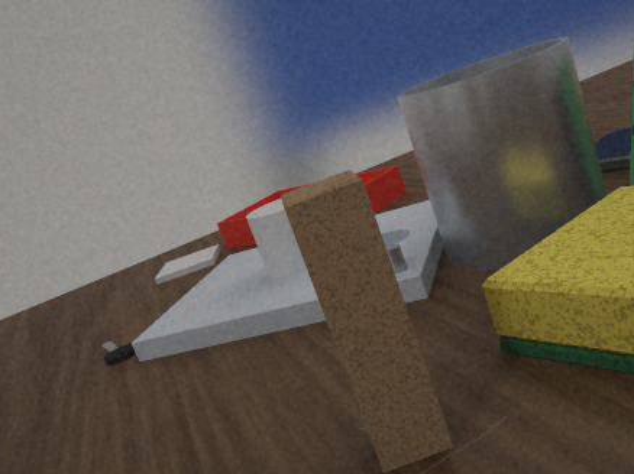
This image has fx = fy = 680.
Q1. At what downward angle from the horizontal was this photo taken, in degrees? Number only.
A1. 13

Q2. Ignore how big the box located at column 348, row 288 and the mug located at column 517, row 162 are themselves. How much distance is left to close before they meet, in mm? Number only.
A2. 123

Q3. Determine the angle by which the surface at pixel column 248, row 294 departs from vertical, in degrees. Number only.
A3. 90

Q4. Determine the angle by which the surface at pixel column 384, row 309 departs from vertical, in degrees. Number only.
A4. 0

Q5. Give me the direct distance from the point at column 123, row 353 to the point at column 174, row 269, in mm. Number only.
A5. 171

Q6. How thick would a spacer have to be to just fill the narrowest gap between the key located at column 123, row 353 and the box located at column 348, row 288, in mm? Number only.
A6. 215

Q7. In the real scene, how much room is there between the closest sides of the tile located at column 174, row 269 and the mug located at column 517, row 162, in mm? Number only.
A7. 225

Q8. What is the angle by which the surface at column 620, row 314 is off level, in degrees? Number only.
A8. 90

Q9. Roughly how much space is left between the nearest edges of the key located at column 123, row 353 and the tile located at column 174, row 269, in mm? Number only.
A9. 128

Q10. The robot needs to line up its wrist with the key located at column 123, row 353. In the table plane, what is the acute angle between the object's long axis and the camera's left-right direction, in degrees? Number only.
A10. 49

